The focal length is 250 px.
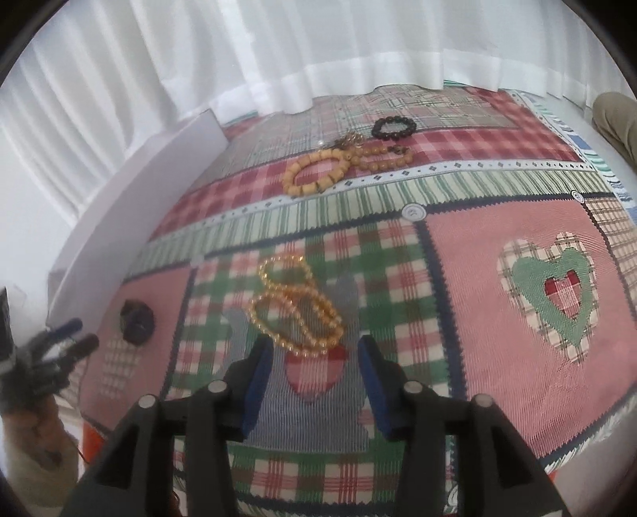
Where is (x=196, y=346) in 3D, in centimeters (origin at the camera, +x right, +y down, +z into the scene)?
(-11.3, 6.8, 20.7)

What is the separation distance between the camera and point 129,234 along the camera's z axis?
31.2 centimetres

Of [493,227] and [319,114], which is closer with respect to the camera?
[493,227]

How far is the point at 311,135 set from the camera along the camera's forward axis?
0.355 metres

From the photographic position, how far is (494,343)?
132 mm

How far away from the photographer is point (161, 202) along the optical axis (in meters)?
0.351

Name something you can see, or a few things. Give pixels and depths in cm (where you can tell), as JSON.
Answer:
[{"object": "watch", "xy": [137, 322], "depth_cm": 22.2}, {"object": "black bead bracelet", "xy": [394, 127]}, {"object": "brown bead bracelet", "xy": [382, 157]}, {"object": "gold bead necklace", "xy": [294, 306]}, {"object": "wooden bead bracelet", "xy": [314, 174]}]

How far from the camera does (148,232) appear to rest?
1.131 feet

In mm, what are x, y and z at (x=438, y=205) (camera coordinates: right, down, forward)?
(118, -66, 207)

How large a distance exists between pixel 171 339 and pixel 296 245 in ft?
0.542

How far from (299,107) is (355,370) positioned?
48.4cm

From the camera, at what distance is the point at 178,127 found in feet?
1.372

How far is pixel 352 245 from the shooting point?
0.213 metres

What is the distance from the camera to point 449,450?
0.106m

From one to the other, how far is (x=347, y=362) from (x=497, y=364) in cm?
10.9

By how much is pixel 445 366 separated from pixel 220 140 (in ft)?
1.709

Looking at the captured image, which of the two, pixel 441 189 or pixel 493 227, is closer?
pixel 493 227

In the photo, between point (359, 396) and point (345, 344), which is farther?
point (345, 344)
